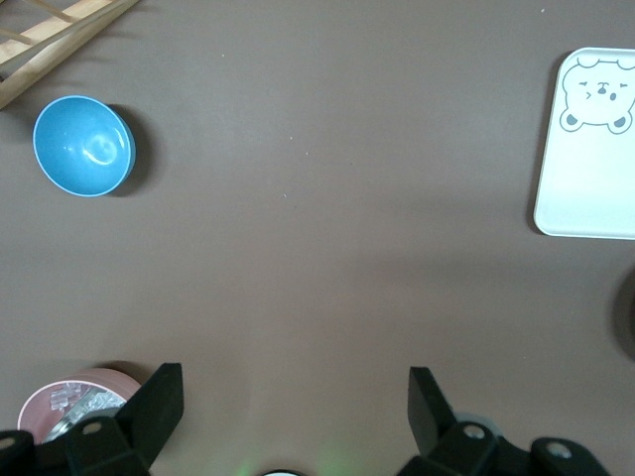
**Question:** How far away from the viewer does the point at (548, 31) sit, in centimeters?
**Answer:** Around 53.5 centimeters.

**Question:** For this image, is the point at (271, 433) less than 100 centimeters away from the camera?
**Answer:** yes

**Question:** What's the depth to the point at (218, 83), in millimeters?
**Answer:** Somewhere near 554 millimeters.

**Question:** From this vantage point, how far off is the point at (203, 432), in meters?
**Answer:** The point at (203, 432) sits about 0.680 meters away.

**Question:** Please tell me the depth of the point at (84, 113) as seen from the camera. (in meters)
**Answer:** The depth is 0.534 meters.

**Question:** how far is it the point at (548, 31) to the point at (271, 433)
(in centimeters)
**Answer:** Approximately 76.9 centimeters.

